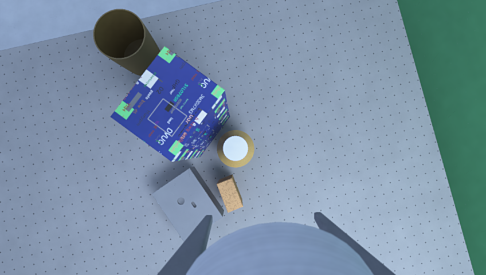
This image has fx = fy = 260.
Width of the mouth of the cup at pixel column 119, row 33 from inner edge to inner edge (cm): 6.8
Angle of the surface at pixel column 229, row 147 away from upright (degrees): 90
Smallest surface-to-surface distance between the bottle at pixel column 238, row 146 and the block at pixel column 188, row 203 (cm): 4.9
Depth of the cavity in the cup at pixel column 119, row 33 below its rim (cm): 8.8
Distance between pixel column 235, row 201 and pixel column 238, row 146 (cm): 10.6
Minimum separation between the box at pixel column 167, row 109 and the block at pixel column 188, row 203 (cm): 1.9
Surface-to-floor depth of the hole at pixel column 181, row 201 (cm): 0.4
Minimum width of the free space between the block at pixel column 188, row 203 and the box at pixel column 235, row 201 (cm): 1.3
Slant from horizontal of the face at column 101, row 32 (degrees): 89
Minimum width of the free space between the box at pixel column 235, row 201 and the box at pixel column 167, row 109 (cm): 5.0
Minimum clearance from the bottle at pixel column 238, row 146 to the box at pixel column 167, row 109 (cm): 1.5
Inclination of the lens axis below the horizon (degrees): 87
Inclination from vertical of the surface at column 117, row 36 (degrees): 3
